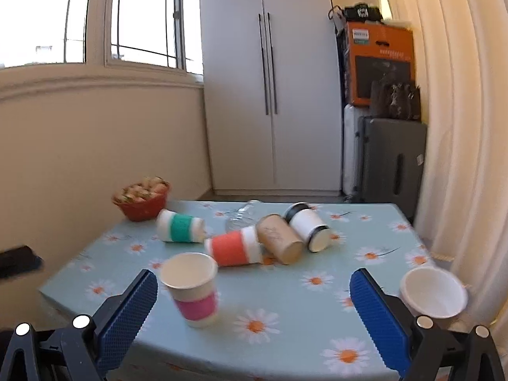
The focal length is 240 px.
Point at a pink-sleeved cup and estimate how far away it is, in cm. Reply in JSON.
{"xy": [188, 275], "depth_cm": 28.9}
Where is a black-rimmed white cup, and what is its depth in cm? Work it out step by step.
Location: (305, 222)
Endpoints: (292, 205), (326, 247)
Span in pixels = sqrt((326 - 292)^2 + (247 - 205)^2) = 54 px
Actual span: about 11.1 cm
Depth = focal length * actual span / span in pixels = 240 * 11.1 / 54 = 49.3 cm
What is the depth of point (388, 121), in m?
1.02
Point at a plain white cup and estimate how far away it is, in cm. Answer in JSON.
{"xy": [431, 291], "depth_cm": 25.2}
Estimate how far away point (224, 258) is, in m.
0.41
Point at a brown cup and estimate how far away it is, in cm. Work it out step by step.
Location: (277, 236)
Endpoints: (262, 218), (298, 260)
Span in pixels = sqrt((298 - 262)^2 + (260 - 218)^2) = 55 px
Actual span: about 10.4 cm
Depth = focal length * actual span / span in pixels = 240 * 10.4 / 55 = 45.4 cm
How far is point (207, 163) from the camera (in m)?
1.89
